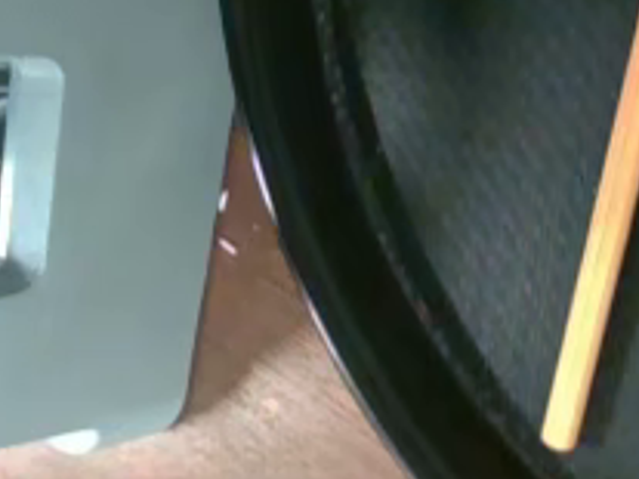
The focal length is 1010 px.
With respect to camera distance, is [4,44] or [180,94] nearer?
[4,44]

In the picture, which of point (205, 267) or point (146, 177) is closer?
point (146, 177)

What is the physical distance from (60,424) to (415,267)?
11.5 cm

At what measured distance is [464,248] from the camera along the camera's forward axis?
240mm

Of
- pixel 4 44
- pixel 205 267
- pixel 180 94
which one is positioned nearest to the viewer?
pixel 4 44

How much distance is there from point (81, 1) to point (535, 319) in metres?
0.130

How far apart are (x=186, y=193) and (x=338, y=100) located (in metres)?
0.057

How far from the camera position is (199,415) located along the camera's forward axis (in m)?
0.323

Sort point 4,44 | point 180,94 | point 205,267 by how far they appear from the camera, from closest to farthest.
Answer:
point 4,44 < point 180,94 < point 205,267

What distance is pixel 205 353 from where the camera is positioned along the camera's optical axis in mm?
316

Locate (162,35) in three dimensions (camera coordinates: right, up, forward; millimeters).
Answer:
(-41, 53, 258)

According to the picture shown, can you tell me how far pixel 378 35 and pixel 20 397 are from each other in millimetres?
137

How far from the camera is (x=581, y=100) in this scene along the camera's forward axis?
8.38 inches

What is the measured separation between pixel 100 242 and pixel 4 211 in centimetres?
2.7

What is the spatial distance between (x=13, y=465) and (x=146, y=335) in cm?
14.0

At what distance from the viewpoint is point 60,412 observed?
0.288 m

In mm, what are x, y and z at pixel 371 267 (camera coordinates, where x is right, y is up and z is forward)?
(13, -7, 254)

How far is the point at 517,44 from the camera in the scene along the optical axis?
22.1 cm

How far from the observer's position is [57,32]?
0.236 m

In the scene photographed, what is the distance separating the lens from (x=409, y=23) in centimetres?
23.9

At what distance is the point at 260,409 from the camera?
0.996 feet

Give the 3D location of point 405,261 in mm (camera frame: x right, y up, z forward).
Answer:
(22, -5, 252)
